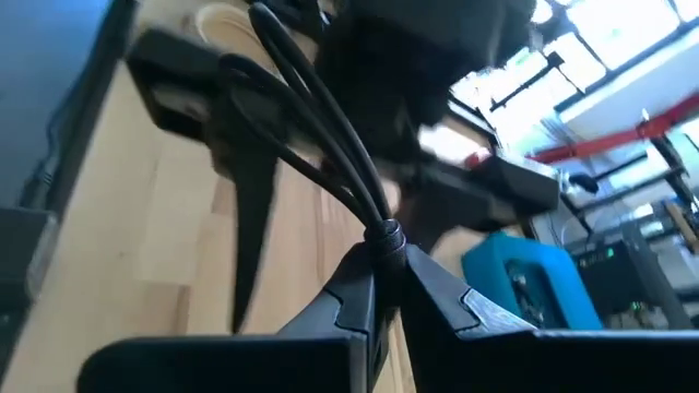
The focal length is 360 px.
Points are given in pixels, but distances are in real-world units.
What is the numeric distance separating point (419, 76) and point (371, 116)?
2.4 cm

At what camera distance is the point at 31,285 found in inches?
7.58

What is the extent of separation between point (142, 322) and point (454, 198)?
0.781 feet

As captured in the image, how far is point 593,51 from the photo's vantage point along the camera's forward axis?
3703mm

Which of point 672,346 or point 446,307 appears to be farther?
point 446,307

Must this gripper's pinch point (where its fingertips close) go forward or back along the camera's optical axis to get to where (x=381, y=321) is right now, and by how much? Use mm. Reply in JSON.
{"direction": "back", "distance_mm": 22}

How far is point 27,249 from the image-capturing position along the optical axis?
0.186 meters

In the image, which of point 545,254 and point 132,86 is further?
point 545,254

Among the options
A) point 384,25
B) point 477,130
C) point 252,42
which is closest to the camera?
point 384,25

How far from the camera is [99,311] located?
0.237 metres

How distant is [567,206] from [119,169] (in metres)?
4.248

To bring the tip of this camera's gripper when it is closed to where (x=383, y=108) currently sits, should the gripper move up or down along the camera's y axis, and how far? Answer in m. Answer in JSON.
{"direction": "up", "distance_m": 0.054}

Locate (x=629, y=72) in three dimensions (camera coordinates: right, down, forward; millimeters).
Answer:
(2870, -1305, 3669)

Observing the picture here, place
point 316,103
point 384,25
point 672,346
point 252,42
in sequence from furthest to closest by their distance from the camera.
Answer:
point 252,42 → point 384,25 → point 316,103 → point 672,346

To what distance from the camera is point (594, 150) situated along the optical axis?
2.093ft

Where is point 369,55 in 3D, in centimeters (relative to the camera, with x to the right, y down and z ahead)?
(0.5, -5.4, 13.5)

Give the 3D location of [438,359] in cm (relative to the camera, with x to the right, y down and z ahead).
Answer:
(1.5, 3.1, 6.6)

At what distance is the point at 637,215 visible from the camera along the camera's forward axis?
3274mm

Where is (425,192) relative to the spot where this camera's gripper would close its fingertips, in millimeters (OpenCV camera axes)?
(18, -20, 35)

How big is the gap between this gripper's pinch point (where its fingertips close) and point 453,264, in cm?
44.4

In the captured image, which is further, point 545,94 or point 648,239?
point 545,94

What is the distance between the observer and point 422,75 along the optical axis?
136 millimetres

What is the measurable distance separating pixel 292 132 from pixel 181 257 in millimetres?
202

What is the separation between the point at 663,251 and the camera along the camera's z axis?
2916 millimetres

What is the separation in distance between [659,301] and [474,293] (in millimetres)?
3167

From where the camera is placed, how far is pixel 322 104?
3.60 inches

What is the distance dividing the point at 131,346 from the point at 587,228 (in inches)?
170.27
